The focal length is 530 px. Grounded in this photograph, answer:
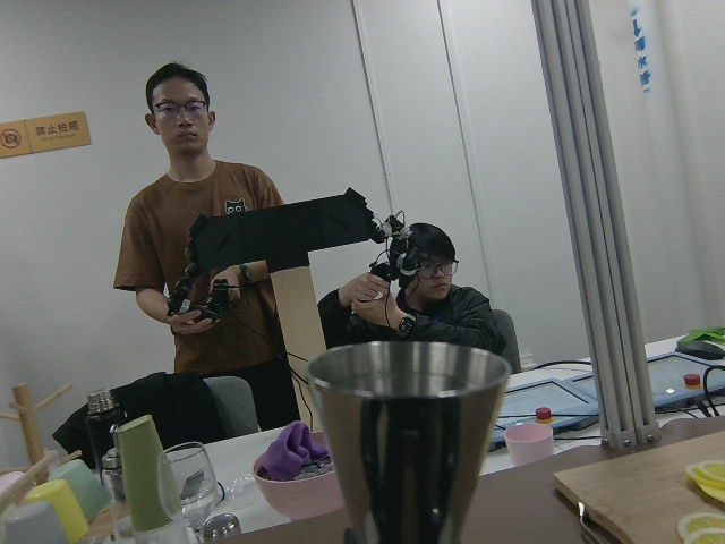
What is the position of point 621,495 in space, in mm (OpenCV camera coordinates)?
(270, 231, 550)

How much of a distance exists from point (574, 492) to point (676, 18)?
262.2 centimetres

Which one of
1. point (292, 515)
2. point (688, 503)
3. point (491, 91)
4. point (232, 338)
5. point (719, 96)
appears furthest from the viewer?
point (491, 91)

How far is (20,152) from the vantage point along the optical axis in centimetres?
235.6

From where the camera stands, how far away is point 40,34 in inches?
93.23

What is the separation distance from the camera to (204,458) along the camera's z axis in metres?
0.718

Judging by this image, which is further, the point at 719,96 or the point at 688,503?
the point at 719,96

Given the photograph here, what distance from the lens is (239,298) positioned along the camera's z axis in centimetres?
156.6

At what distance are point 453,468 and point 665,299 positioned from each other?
9.733ft

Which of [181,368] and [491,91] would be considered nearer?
[181,368]

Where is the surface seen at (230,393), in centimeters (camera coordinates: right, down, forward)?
(-36.6, 32.7, 145.1)

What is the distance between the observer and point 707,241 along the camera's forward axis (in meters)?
2.473

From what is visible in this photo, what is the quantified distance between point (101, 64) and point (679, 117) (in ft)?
8.903

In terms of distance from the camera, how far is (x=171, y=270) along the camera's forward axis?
1.586 meters

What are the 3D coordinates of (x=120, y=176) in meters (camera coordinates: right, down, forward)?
(-1.117, -0.455, 2.424)

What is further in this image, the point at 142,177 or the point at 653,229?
the point at 653,229

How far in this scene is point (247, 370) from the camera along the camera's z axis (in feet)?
5.314

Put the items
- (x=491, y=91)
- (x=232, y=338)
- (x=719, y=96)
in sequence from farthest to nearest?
(x=491, y=91), (x=719, y=96), (x=232, y=338)

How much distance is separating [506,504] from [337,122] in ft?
7.401

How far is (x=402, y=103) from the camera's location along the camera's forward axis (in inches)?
104.02

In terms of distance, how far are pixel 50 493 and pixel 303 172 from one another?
199.4cm

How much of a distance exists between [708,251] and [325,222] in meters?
2.107

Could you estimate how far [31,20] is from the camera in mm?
2363
